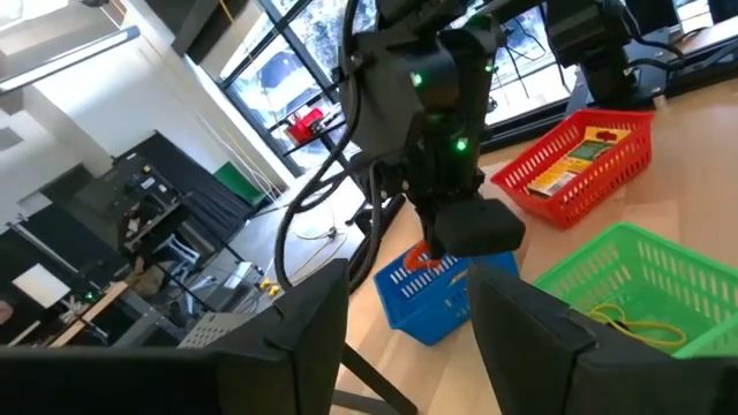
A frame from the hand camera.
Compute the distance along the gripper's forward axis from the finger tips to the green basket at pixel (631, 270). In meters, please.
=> 0.181 meters
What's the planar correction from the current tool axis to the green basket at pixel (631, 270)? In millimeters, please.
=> 208 millimeters to the right / 99 millimeters down
